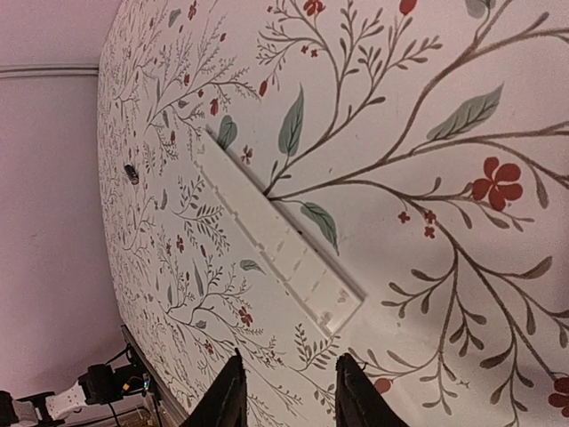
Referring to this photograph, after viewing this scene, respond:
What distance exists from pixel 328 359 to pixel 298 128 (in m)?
0.110

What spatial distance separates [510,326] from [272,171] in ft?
0.402

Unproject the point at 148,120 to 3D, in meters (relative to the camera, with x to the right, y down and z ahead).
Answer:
(-0.150, -0.099, 0.297)

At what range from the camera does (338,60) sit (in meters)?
0.110

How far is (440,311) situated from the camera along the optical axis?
0.300 feet

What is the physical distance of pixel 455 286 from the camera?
8.7 cm

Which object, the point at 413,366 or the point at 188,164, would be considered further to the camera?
the point at 188,164

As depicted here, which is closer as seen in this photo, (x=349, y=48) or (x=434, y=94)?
(x=434, y=94)

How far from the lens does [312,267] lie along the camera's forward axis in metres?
0.136

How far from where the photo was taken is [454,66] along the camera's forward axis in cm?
7.7

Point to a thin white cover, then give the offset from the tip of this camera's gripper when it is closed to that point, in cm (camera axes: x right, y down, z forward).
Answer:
[276, 245], offset (-0.6, -3.5, 6.0)

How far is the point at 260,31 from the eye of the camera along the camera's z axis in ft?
0.467

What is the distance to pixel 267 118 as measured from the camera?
0.147 m

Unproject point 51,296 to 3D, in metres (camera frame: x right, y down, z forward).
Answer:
(-0.625, 0.226, 0.619)

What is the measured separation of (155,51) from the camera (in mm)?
272

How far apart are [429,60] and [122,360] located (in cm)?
97.7

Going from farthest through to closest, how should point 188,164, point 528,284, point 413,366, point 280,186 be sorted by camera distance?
point 188,164 > point 280,186 > point 413,366 > point 528,284

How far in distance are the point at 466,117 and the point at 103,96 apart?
2.302ft
